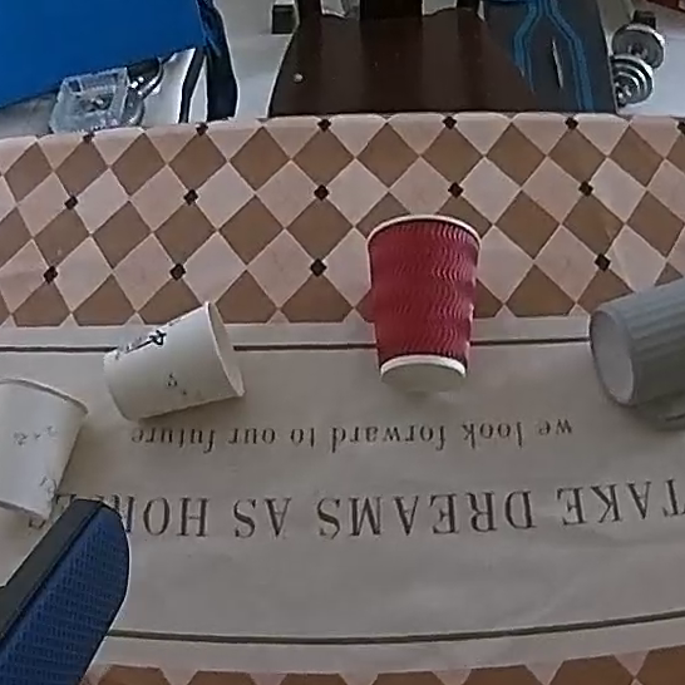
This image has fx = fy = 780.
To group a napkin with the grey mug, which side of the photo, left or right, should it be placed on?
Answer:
Right.
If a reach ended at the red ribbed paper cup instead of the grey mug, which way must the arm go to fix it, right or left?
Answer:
Right.
